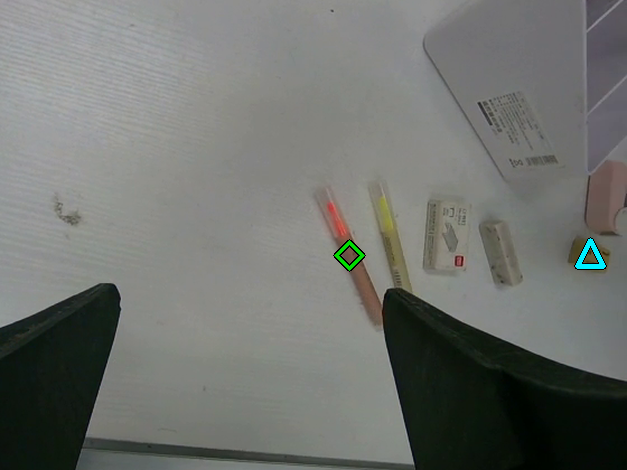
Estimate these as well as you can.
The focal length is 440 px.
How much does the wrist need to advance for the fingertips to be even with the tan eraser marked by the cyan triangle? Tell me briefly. I'd say 15.6 cm.
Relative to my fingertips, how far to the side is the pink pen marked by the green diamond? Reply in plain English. For the pink pen marked by the green diamond: 6.8 cm to the right.
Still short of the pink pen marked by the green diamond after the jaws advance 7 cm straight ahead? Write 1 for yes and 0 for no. 1
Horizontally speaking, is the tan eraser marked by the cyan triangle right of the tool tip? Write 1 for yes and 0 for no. 1
